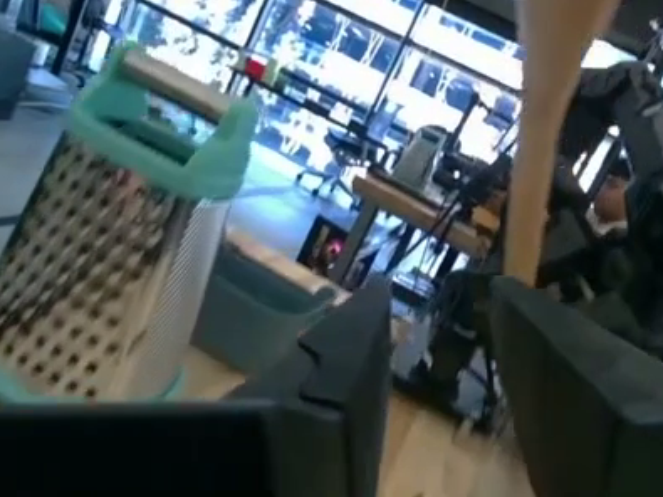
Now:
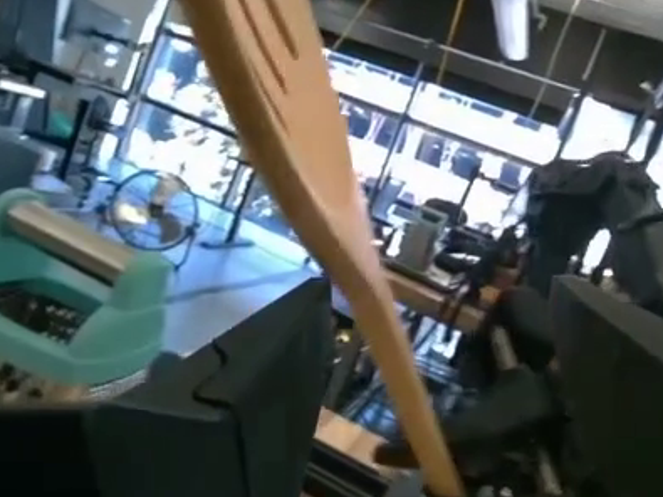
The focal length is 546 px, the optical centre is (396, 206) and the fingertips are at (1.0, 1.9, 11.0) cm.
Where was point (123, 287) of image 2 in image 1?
[227, 123]
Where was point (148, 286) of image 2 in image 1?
[246, 122]
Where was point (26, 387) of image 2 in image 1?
[151, 196]
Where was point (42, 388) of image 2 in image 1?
[165, 198]
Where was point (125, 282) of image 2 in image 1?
[228, 119]
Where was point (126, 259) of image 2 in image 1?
[226, 103]
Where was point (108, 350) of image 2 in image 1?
[213, 174]
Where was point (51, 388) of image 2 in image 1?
[172, 199]
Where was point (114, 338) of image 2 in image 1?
[218, 166]
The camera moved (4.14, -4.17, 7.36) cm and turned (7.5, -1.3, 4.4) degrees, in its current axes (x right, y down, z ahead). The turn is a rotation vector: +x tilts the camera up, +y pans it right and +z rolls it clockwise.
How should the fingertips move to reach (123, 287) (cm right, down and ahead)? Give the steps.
Match in image 1: (227, 123)
Lens distortion: small
With the camera's turn undone = (227, 123) rotated by (-7.5, 1.3, -4.4) degrees = (239, 208)
Parallax in x = 239 - 123 = 116 px
Pixels from centre = 239 - 396 = -157 px
Depth = (focal length * move right - pixels from centre * move ahead) / parallax = (546 * 4.14 - (-157) * 7.36) / 116 = (2260.44 - (-1155.52)) / 116 = 3415.96 / 116 = 29.4 cm
Right of the camera ~ -14.8 cm
Down from the camera ~ 4.4 cm
Offset = (right, down, depth) - fingertips = (-14.8, 4.4, 29.4) - (1.0, 1.9, 11.0) = (-15.8, 2.5, 18.4) cm
Between the fingers? no
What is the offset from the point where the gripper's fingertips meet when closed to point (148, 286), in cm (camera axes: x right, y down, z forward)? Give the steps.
Match in image 1: (246, 122)
Lens distortion: small
With the camera's turn undone = (246, 122) rotated by (-7.5, 1.3, -4.4) degrees = (258, 205)
Parallax in x = 258 - 148 = 110 px
Pixels from centre = 258 - 396 = -138 px
Depth = (focal length * move right - pixels from centre * move ahead) / parallax = (546 * 4.14 - (-138) * 7.36) / 110 = (2260.44 - (-1015.68)) / 110 = 3276.12 / 110 = 29.8 cm
Right of the camera ~ -13.7 cm
Down from the camera ~ 4.4 cm
Offset = (right, down, depth) - fingertips = (-13.7, 4.4, 29.8) - (1.0, 1.9, 11.0) = (-14.7, 2.5, 18.8) cm
Between the fingers? no
